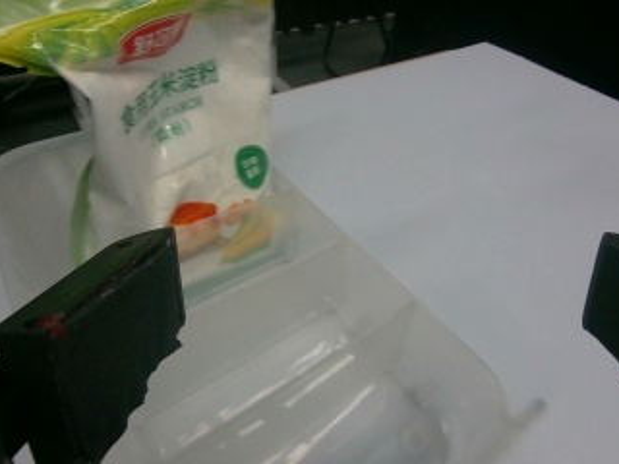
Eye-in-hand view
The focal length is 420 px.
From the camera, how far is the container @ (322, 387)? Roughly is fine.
20 centimetres.
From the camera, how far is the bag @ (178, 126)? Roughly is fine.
21 centimetres.
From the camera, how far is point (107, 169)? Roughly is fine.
17 centimetres.
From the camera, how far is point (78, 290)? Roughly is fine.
7 centimetres.
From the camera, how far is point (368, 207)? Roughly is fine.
33 centimetres.
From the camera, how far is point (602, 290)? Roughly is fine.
8 centimetres.
